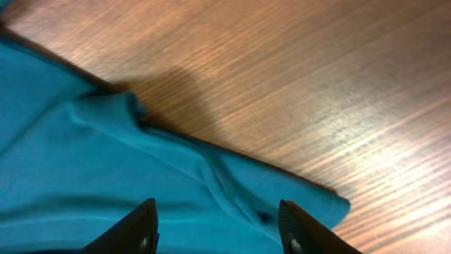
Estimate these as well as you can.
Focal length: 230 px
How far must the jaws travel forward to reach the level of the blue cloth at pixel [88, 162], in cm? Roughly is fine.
Estimated 11 centimetres.
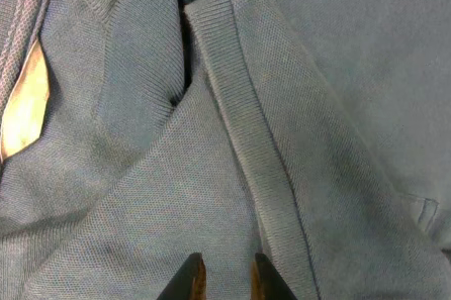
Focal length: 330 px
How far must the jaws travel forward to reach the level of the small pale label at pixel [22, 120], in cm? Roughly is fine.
Estimated 6 centimetres.
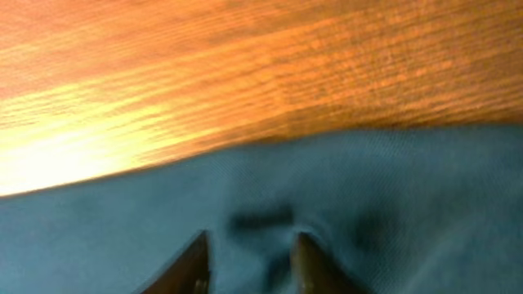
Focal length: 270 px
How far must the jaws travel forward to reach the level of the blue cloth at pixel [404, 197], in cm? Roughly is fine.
Estimated 2 centimetres.
